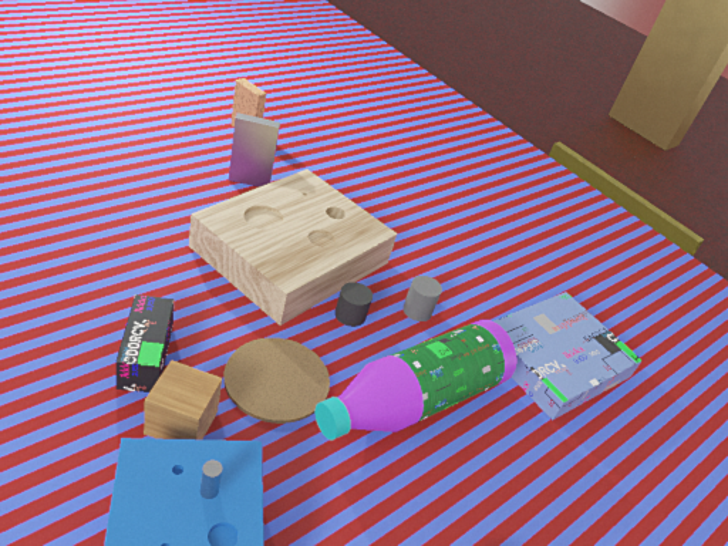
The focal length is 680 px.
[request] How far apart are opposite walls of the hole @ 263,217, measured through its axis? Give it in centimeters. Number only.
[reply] 4
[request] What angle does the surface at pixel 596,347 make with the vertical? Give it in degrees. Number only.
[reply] 90
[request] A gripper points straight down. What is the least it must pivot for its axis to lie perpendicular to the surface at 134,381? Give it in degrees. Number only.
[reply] 90
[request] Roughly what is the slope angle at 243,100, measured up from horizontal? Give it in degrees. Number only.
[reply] 90
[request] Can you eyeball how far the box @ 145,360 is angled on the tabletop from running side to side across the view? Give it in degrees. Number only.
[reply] 87
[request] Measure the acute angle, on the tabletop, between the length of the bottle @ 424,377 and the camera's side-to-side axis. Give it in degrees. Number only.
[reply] 35
